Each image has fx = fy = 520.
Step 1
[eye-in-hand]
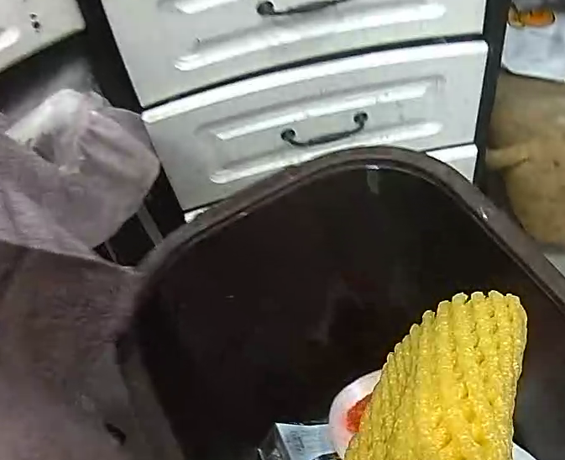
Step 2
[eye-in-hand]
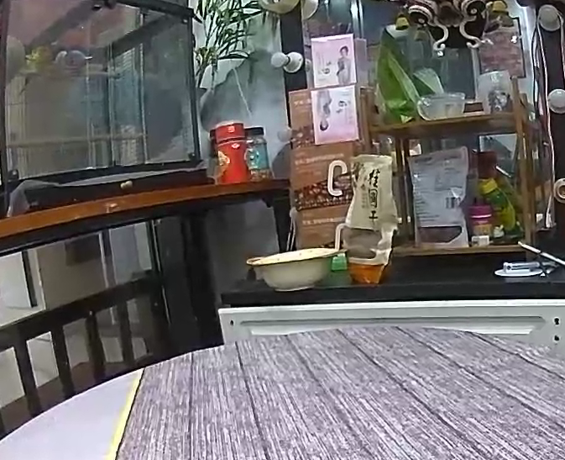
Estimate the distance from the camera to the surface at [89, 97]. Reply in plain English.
The picture puts the surface at [89, 97] at a depth of 1452 mm.
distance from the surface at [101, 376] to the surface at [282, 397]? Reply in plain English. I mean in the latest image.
The distance of the surface at [101, 376] from the surface at [282, 397] is about 1185 mm.
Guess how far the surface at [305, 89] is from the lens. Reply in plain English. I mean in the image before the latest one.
The camera's distance to the surface at [305, 89] comes out to 617 mm.
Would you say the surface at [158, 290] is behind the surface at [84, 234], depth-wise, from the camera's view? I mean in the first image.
No
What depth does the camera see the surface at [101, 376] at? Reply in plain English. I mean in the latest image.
By my estimate, the surface at [101, 376] is 1564 mm from the camera.
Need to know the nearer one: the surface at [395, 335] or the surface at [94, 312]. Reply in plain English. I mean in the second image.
Of the two, the surface at [395, 335] and the surface at [94, 312], the one nearest the camera is the surface at [395, 335].
